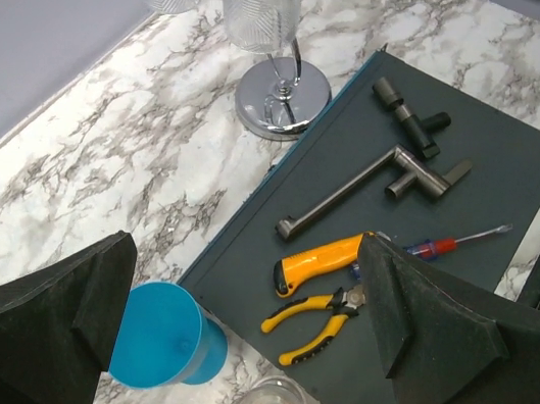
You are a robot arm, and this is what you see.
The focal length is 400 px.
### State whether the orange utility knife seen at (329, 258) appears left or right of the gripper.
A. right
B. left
A

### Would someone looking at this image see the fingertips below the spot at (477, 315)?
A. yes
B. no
B

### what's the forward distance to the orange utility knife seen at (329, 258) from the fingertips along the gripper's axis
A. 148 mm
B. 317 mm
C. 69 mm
A

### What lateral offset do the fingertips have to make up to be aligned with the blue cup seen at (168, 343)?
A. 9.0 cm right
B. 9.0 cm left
B

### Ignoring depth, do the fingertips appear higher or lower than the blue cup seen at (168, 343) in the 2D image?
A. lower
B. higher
B

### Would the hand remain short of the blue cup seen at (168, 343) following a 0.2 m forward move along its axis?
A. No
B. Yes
A

